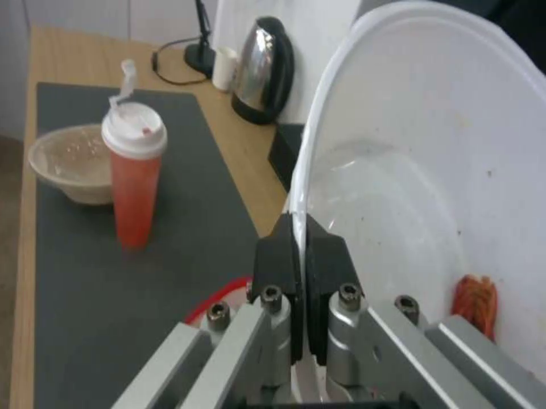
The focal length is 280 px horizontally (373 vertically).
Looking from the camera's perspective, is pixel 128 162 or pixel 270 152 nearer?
pixel 128 162

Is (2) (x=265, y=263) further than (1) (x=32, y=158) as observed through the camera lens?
No

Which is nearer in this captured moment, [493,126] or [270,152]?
[493,126]

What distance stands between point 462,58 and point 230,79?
0.860 m

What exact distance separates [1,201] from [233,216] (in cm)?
137.5

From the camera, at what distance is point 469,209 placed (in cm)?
22.0

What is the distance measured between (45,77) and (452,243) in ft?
2.919

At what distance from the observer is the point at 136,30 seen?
1.341 meters

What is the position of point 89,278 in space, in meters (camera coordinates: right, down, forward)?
(-0.306, 0.090, 0.452)

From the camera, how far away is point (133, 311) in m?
0.448

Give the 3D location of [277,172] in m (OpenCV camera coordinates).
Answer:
(0.010, -0.071, 0.800)

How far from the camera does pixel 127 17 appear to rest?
130.5 cm

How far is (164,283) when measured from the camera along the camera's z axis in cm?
49.4

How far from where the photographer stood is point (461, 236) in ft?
0.729

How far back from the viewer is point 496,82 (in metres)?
0.190

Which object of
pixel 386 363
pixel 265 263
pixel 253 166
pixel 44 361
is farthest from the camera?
pixel 253 166

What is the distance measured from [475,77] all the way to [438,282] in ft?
0.379

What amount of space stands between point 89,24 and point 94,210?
1.121 metres

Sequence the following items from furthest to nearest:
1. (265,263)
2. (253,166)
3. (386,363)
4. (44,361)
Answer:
1. (253,166)
2. (44,361)
3. (265,263)
4. (386,363)

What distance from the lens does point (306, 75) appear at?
84.8 centimetres

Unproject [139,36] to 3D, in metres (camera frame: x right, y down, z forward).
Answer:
(-0.669, -0.631, 1.360)

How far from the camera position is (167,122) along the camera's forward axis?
2.476 feet

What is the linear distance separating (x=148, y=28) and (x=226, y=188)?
1030 millimetres
